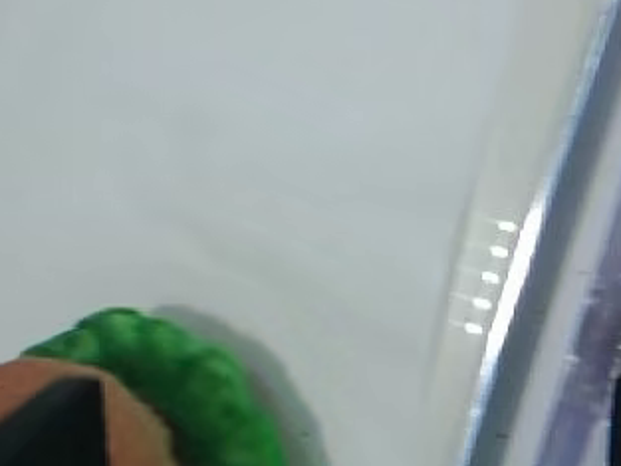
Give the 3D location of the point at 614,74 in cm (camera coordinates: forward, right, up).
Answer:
(28.6, 9.1, 4.7)

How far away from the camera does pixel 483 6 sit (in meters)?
0.304

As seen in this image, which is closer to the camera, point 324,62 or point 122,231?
point 324,62

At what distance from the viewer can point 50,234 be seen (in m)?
0.365

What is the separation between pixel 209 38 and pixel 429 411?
0.489 feet

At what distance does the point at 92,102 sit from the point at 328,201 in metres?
0.101

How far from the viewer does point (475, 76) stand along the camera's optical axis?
0.304 meters

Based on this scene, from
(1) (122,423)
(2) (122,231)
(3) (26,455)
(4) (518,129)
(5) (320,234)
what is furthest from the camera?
(2) (122,231)

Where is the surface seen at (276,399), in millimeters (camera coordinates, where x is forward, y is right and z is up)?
(327, -11, -56)

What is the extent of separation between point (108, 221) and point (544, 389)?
0.166 m

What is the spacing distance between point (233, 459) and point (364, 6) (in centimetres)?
15.2

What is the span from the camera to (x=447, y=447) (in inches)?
11.85

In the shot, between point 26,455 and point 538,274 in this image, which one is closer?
point 26,455

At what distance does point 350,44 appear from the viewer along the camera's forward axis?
321mm

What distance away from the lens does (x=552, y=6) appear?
0.295 meters

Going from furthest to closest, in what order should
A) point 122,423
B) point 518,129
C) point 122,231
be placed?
point 122,231 > point 518,129 > point 122,423

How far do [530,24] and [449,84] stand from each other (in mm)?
31

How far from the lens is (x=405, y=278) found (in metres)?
0.311

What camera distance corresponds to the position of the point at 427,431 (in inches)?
12.03

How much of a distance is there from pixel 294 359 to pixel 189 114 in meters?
0.094

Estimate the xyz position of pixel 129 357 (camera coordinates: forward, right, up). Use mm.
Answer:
(312, -57, -40)

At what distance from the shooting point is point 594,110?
11.23 inches

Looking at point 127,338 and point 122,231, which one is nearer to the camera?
point 127,338
